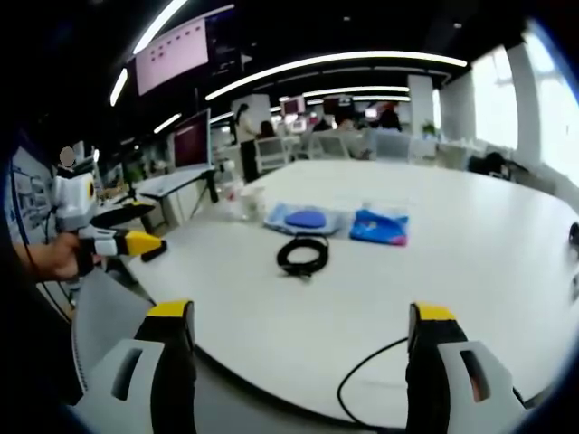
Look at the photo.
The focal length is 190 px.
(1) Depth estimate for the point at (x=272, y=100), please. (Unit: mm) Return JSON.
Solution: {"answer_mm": 5280}
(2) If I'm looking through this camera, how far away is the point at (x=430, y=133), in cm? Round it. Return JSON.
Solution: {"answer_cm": 257}
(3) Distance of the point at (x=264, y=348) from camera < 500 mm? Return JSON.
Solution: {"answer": true}
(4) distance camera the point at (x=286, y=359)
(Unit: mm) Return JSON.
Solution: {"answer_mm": 197}
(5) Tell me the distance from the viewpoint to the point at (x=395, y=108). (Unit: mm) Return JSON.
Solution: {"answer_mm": 4592}
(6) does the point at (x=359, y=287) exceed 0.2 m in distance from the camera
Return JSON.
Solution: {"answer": true}
